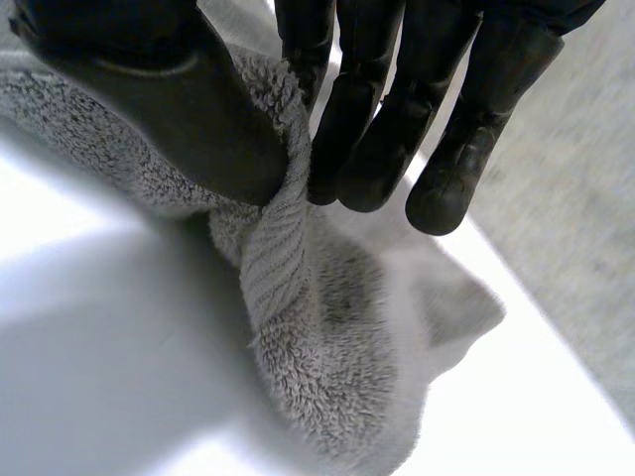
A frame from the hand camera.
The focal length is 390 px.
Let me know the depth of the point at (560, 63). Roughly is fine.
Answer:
Roughly 0.57m from the viewpoint.
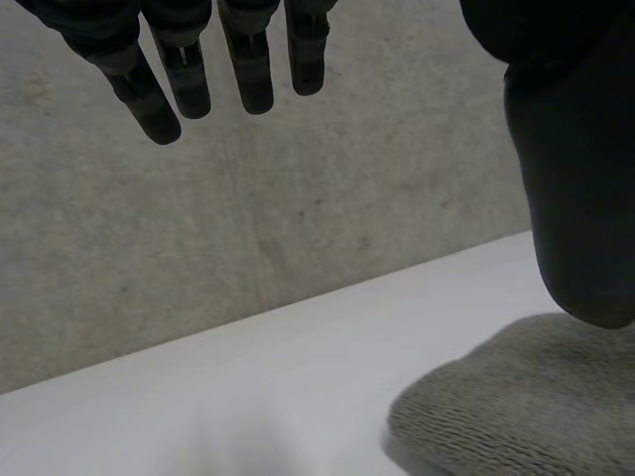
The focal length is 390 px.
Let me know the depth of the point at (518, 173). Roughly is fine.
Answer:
Roughly 0.88m from the viewpoint.
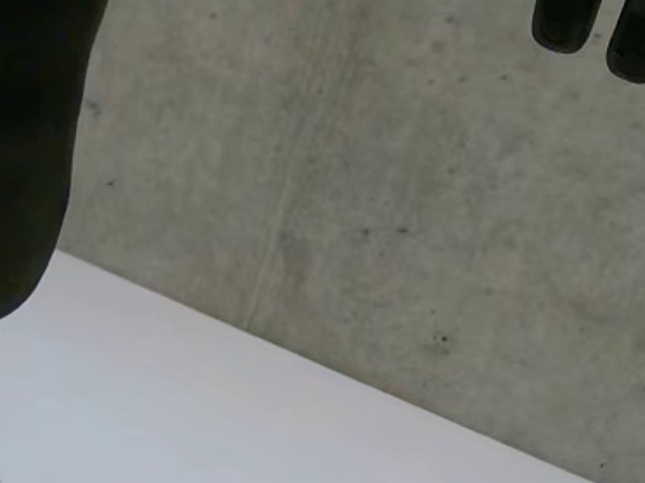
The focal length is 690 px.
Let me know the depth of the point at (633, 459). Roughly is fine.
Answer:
Roughly 0.65m from the viewpoint.
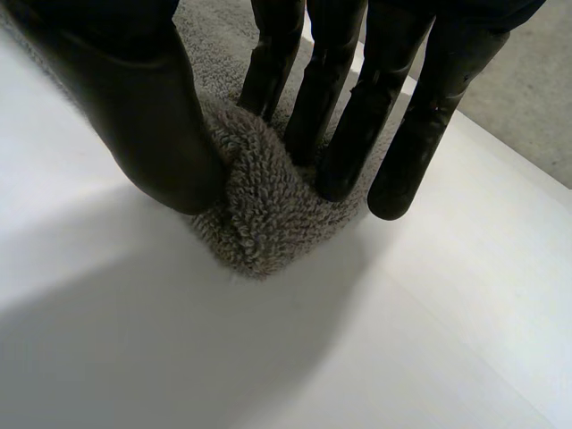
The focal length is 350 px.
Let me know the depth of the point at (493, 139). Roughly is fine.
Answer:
Roughly 0.56m from the viewpoint.
